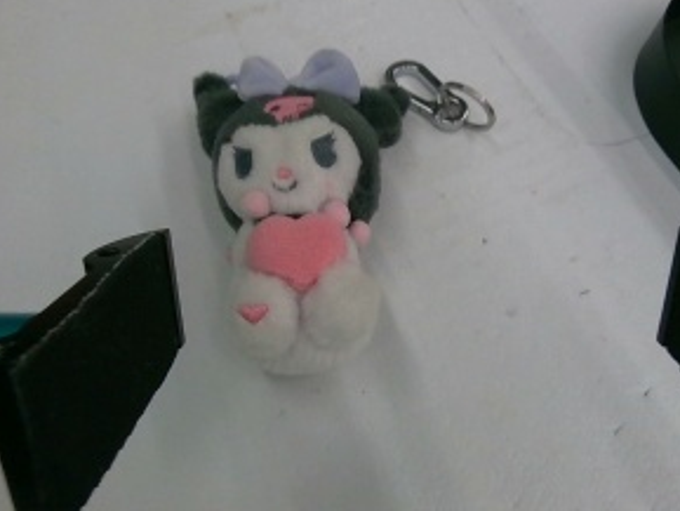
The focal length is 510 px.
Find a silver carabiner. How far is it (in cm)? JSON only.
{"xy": [445, 109], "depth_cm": 24.5}
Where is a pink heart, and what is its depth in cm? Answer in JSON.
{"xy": [297, 246], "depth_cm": 15.5}
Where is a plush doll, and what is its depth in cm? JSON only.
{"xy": [292, 133], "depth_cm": 17.1}
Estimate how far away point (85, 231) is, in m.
0.21
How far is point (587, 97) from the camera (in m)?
0.26
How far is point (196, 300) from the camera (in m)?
0.20
